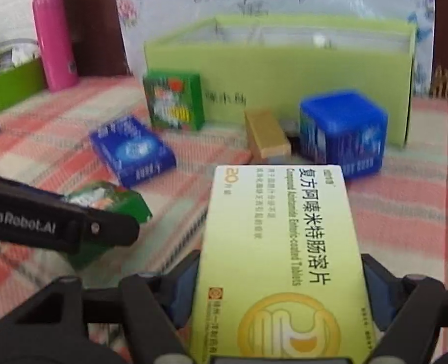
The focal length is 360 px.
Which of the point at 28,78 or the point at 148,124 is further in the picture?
the point at 28,78

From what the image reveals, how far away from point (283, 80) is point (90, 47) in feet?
1.559

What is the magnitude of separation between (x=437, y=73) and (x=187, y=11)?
1.186 feet

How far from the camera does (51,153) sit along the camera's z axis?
394mm

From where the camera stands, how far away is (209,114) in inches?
15.13

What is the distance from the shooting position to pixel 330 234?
0.126 meters

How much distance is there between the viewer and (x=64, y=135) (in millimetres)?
432

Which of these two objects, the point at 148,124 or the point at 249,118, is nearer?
the point at 249,118

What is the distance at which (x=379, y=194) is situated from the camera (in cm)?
26.0

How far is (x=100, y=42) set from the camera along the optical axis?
0.613 metres

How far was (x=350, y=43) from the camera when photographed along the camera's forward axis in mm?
407

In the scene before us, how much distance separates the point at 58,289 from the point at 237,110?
11.91 inches

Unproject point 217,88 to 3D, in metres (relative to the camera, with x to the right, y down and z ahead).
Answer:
(-0.007, -0.093, 0.359)

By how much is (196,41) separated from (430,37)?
0.296m

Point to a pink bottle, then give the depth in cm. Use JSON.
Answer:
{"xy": [54, 38], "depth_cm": 58.3}

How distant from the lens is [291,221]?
132mm

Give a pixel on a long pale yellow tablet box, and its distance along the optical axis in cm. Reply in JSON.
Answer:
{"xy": [278, 264], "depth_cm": 12.0}

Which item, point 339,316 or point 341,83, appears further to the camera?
point 341,83

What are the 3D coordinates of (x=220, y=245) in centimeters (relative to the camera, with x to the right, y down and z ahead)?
(-0.1, 2.3, 13.0)
